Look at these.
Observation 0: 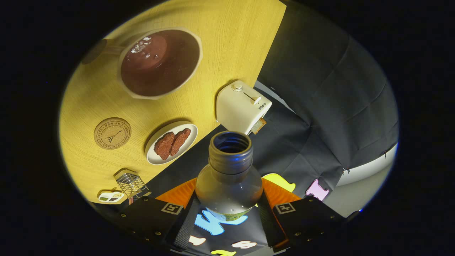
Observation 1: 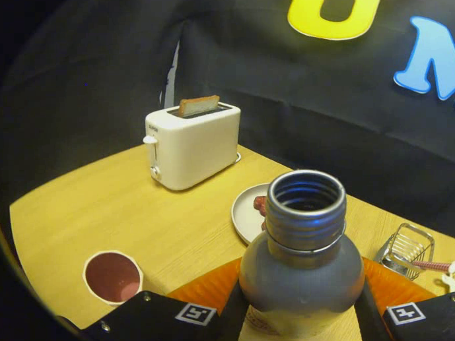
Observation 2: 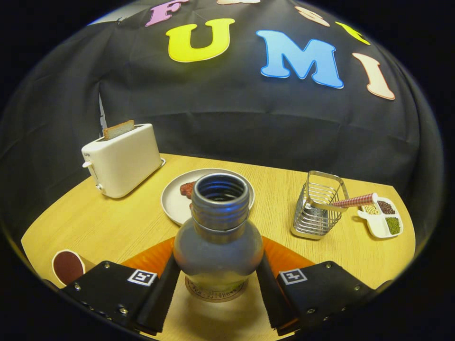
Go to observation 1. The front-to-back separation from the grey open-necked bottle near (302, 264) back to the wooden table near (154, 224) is twelve inches.
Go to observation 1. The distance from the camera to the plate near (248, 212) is sixteen inches.
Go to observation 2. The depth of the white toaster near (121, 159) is thirteen inches.
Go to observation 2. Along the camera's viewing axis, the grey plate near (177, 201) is twelve inches out.
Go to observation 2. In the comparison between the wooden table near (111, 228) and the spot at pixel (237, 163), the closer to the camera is the wooden table near (111, 228).
